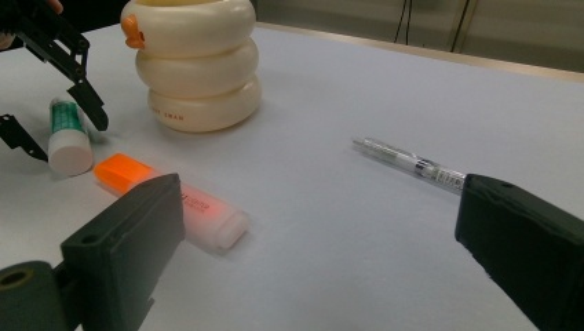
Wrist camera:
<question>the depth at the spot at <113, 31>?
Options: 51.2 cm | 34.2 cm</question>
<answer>51.2 cm</answer>
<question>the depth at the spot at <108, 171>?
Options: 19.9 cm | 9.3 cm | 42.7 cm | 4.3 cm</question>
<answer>19.9 cm</answer>
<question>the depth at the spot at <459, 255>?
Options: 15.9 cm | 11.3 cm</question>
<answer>15.9 cm</answer>
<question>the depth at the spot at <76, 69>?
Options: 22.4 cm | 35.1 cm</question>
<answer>22.4 cm</answer>
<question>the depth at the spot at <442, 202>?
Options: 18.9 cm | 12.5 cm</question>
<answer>18.9 cm</answer>
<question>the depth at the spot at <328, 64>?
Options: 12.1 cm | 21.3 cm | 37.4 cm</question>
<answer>37.4 cm</answer>
